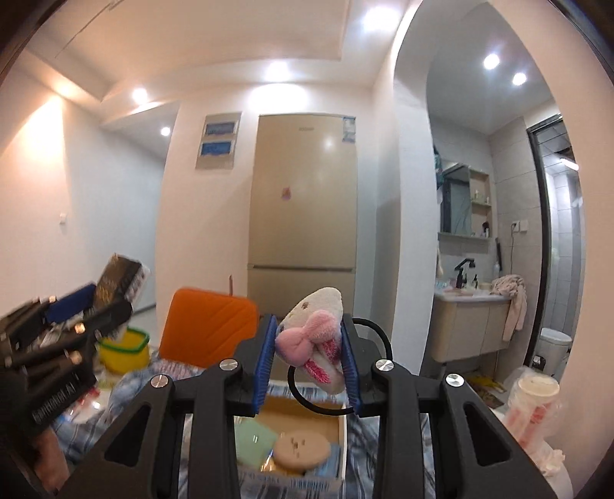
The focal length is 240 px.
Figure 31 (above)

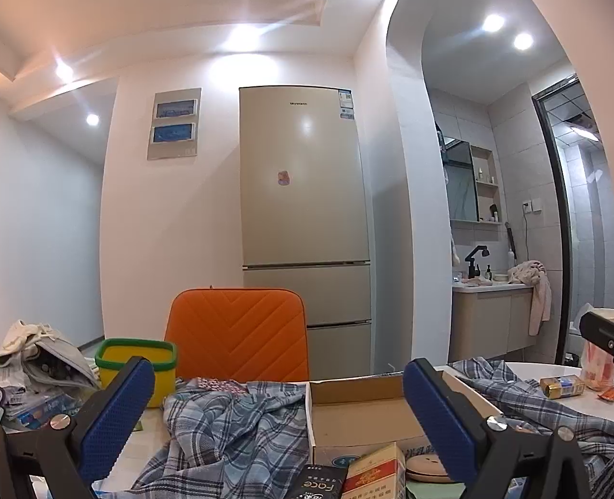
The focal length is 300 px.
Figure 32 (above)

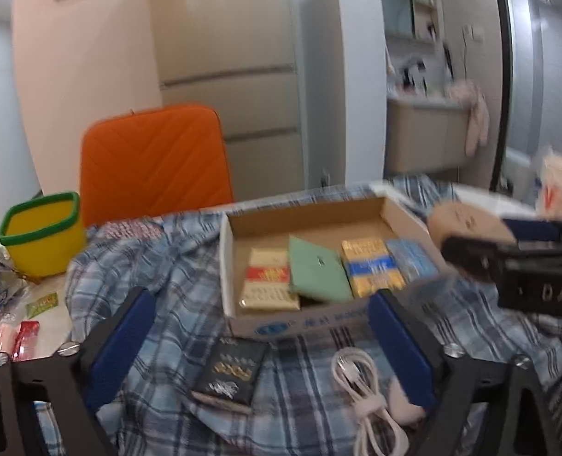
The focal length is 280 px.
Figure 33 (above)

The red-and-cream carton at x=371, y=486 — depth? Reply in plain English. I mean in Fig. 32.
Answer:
Maybe 18.8 cm.
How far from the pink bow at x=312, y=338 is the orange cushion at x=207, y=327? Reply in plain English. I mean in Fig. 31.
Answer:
Around 64.1 cm.
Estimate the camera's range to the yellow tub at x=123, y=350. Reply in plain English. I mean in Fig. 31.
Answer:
About 36.9 cm.
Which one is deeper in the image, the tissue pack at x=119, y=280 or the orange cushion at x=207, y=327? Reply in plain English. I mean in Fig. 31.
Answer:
The orange cushion is more distant.
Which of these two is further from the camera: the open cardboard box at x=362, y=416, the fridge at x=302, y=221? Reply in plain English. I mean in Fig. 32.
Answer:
The fridge, I'd say.
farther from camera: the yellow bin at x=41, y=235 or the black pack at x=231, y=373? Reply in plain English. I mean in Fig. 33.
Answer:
The yellow bin, it's more distant.
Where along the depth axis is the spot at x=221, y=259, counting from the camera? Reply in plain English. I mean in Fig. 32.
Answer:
That's 159.8 cm.
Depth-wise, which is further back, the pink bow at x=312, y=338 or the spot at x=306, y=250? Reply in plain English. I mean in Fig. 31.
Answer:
The spot at x=306, y=250 is further.
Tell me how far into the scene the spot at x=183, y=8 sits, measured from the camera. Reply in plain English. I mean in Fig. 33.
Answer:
Around 71.4 cm.
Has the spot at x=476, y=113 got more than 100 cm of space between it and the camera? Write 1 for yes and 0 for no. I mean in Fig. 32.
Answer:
1
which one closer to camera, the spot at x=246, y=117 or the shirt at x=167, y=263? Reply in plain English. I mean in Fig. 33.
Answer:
The shirt at x=167, y=263 is closer.
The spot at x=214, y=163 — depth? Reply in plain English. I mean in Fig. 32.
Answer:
About 162.3 cm.
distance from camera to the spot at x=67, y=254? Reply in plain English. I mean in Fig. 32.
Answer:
Around 247.7 cm.
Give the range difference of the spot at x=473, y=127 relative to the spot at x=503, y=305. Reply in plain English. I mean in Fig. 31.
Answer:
By about 37.9 cm.
